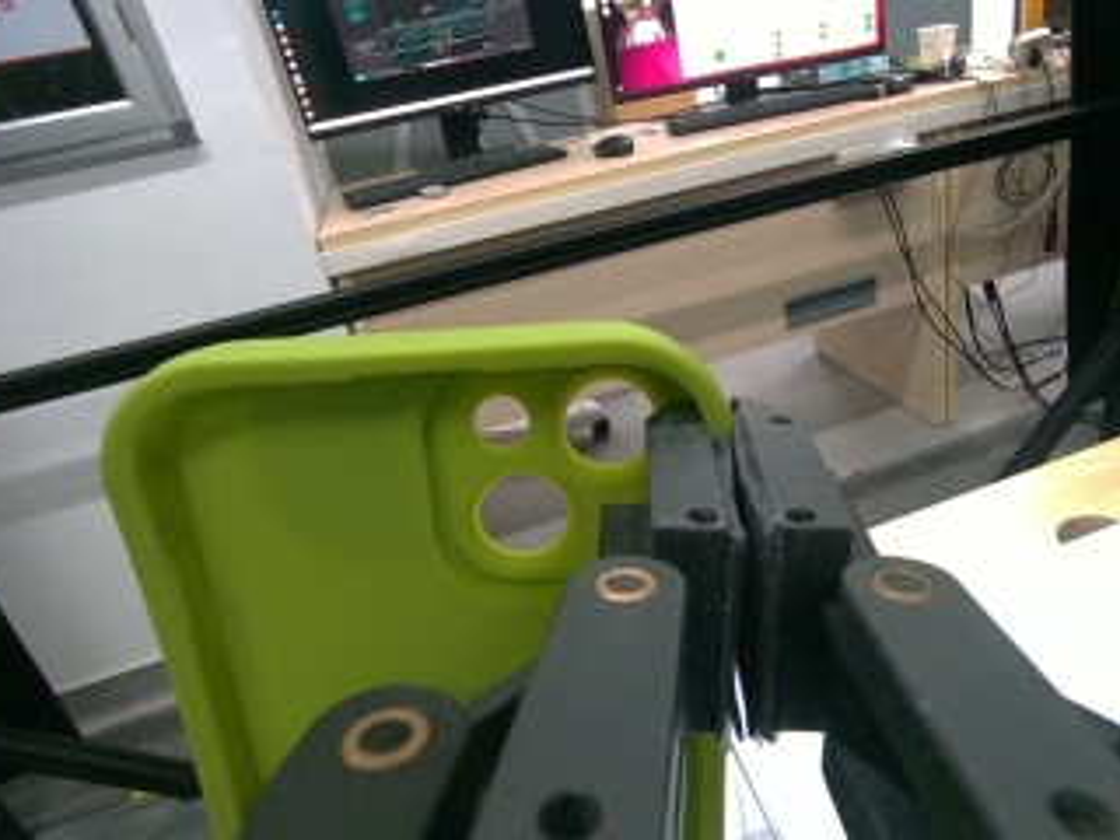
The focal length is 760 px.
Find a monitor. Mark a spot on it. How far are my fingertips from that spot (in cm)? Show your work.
Where the fingertips would meet: pixel (703, 468), depth: about 11.4 cm
Monitor: pixel (680, 43), depth: about 164.5 cm
Forward = object depth - fingertip depth = 164.5 - 11.4 = 153.1 cm
Right of the fingertips: about 8.0 cm
Down from the fingertips: about -82.3 cm
Straight-line distance = sqrt(forward^2 + right^2 + down^2) = sqrt(153.1^2 + 8.0^2 + (-82.3)^2) = 174.0 cm
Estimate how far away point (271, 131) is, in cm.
111.9
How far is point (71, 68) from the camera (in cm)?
102.6
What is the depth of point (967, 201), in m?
1.58
